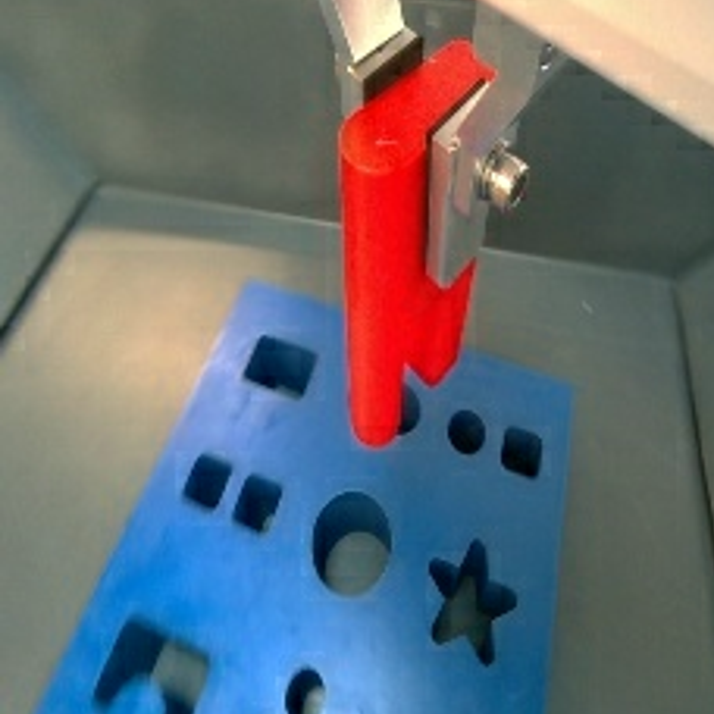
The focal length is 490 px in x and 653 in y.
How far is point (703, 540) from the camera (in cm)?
30.9
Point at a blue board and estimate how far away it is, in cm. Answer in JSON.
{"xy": [233, 593], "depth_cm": 25.2}
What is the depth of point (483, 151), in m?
0.108
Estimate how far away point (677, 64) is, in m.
0.062
